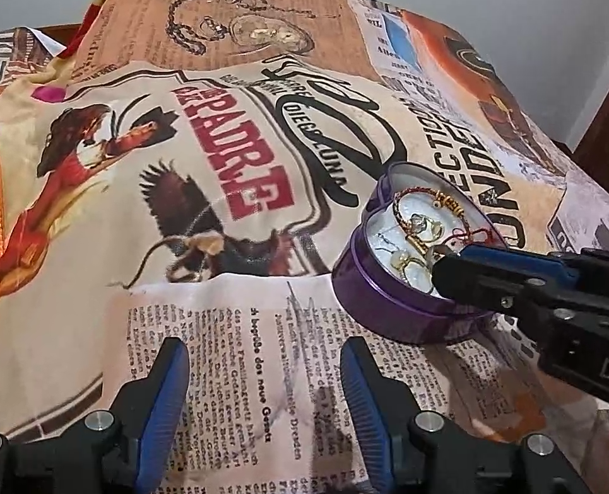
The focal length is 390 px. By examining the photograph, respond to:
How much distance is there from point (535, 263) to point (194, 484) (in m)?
0.172

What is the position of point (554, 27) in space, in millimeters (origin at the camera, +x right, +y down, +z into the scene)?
(1236, -1044, 1355)

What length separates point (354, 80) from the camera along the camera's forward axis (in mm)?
354

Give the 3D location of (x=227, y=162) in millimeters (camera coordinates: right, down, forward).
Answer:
(-45, -50, 222)

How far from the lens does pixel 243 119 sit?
0.250 meters

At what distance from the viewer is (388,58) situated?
575 millimetres

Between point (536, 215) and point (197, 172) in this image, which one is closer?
point (197, 172)

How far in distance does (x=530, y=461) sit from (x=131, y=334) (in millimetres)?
171

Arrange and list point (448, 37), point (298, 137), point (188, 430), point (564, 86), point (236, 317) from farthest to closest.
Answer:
point (564, 86) → point (448, 37) → point (298, 137) → point (236, 317) → point (188, 430)

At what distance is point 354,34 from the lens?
58.1cm

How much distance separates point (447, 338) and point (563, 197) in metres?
0.245

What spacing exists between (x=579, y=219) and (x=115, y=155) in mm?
411

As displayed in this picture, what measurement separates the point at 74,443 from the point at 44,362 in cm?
15.7

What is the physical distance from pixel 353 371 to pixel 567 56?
2.182 m

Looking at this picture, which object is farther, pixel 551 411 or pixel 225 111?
pixel 225 111

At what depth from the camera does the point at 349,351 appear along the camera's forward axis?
0.373 feet

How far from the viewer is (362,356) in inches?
4.30

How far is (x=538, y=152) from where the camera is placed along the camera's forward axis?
1.699ft

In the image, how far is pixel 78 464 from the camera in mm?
57

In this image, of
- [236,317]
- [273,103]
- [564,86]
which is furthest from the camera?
[564,86]

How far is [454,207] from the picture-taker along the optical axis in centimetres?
21.9

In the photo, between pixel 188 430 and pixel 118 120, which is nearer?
pixel 188 430

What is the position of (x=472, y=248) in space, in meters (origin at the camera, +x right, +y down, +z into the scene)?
(0.079, 0.001, 0.170)
